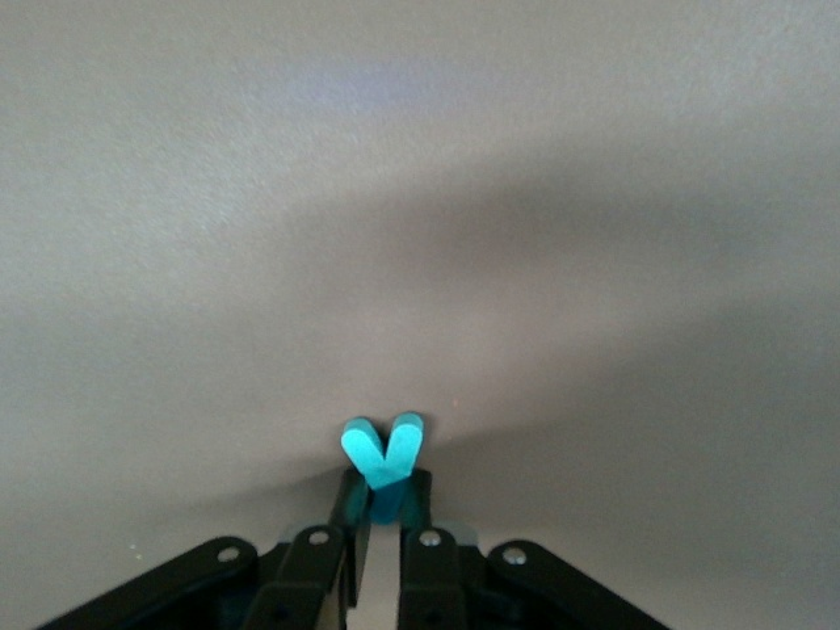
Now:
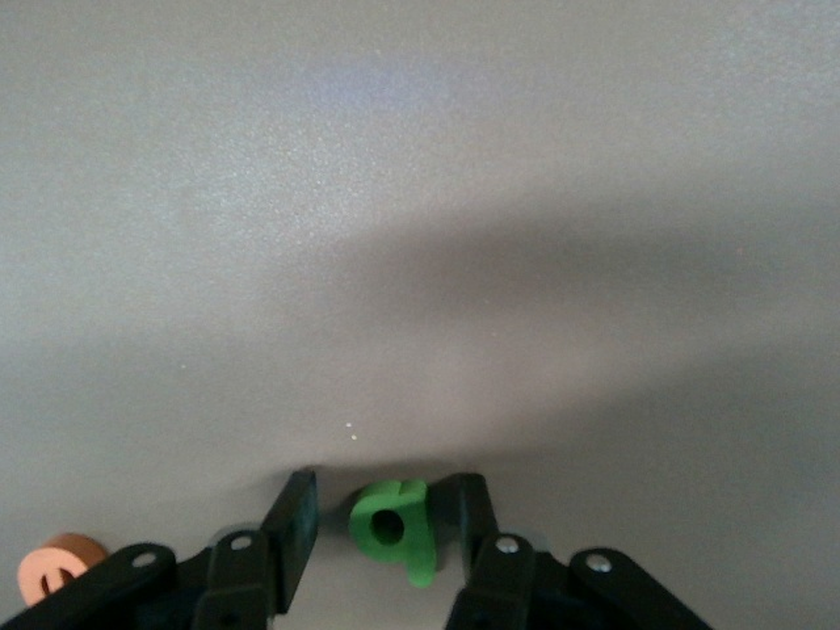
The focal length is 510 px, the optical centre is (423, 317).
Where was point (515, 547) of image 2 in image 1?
on the gripper
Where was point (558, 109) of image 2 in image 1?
[281, 281]
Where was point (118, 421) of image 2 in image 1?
out of view
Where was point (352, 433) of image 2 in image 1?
[136, 553]
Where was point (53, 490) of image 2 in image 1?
out of view
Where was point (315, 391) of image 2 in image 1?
[99, 519]
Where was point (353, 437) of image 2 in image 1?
[138, 557]
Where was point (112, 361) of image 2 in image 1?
out of view
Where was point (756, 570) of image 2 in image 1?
out of view
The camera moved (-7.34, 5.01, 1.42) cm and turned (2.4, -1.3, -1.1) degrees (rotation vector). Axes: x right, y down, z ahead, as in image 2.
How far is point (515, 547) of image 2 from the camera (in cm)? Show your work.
Same point in image 1: it moves with the camera, so can't triangulate
Estimated depth ≈ 11.3 cm
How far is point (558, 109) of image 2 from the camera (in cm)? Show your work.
Same point in image 1: (281, 281)
Lens distortion: small
Corrected for the turn = (281, 281) rotated by (-2.4, 1.3, 1.1) degrees = (294, 300)
Disparity in x = 294 - 558 = -264 px
Pixels from centre = 294 - 423 = -129 px
Depth = (focal length × move right - pixels from centre × move ahead) / disparity = (510 × (-7.34) - (-129) × 1.42) / (-264) = (-3743.4 - (-183.18)) / (-264) = -3560.22 / (-264) = 13.5 cm
